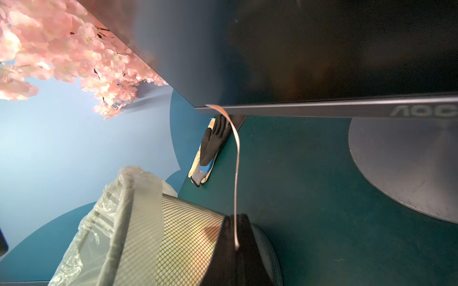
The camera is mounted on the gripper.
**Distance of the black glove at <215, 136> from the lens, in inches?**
Around 23.2 inches.

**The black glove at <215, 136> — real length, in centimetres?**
That's around 16.6 centimetres.

